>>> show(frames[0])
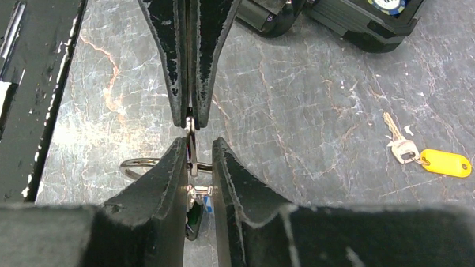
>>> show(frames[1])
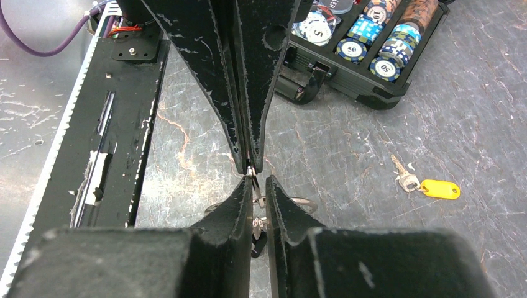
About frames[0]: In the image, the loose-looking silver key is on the right.
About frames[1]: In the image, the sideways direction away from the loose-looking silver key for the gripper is left.
